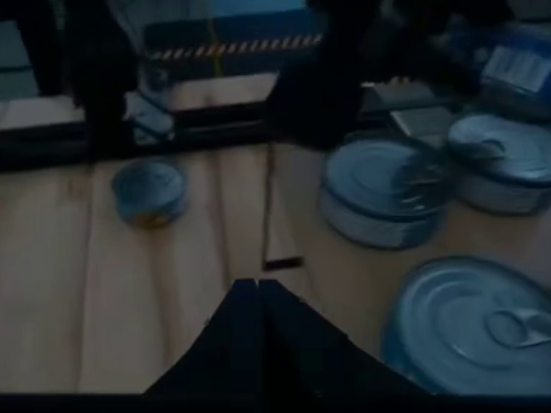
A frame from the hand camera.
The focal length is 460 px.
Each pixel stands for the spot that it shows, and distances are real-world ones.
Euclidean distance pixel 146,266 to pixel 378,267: 10 in
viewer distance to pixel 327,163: 12 in
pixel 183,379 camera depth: 2 in
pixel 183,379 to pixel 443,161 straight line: 12 in
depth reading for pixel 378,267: 12 in
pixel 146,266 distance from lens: 18 in
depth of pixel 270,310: 3 in
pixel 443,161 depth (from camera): 13 in
